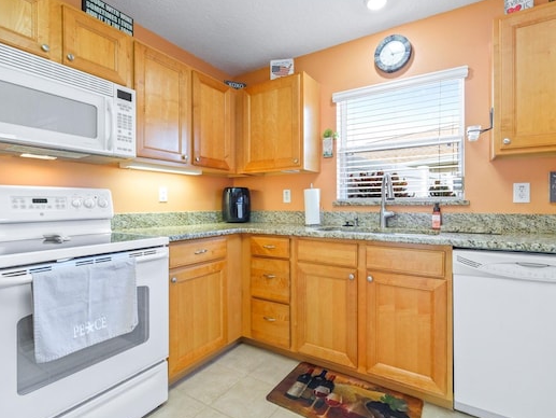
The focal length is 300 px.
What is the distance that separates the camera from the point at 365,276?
70.7 inches

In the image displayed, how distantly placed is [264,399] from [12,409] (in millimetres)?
1135

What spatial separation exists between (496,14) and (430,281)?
177 centimetres

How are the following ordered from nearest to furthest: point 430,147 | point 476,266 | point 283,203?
1. point 476,266
2. point 430,147
3. point 283,203

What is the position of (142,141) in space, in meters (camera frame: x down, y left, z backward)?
(-0.43, 0.85, -1.88)

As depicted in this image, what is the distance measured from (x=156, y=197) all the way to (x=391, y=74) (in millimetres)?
2043

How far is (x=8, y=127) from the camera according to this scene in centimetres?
133

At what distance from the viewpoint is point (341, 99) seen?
96.1 inches

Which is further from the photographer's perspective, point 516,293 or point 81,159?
point 81,159

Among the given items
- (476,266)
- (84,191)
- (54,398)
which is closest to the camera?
(54,398)

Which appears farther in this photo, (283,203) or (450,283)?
(283,203)

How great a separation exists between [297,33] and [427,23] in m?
0.94

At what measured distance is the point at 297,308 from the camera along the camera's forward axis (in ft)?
6.79

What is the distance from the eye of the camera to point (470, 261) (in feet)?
4.85

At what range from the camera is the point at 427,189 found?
2134mm

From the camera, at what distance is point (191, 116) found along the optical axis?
2.22 metres

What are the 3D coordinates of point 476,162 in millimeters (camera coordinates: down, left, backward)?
(-311, -1320, -1952)

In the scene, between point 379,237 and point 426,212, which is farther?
point 426,212

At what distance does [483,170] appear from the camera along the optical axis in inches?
76.1

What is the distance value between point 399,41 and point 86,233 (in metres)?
2.51

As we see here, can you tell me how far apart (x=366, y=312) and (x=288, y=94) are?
5.64ft

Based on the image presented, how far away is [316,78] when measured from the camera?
2560mm

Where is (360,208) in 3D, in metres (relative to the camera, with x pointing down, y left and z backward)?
(-0.01, -0.66, -2.36)
